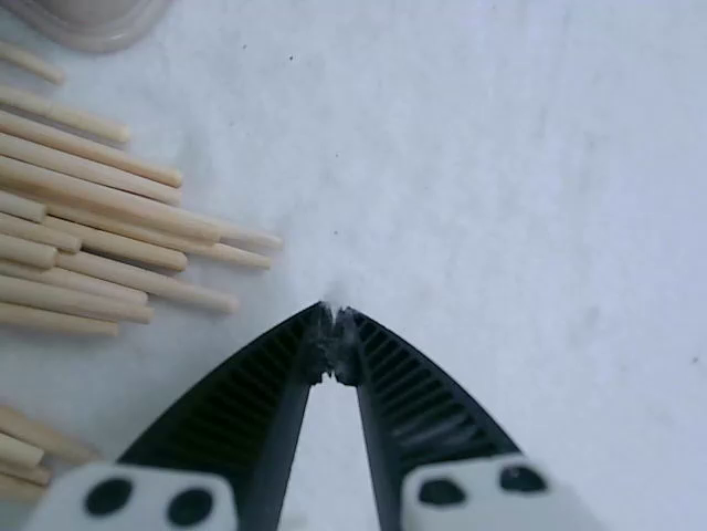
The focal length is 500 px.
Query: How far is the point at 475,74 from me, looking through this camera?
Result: about 19.3cm
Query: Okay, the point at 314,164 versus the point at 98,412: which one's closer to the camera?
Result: the point at 98,412
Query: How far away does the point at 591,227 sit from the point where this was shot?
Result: about 19.7cm
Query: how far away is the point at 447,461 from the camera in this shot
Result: about 8.7cm
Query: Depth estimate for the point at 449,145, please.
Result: about 18.4cm
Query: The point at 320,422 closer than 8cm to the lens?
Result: no
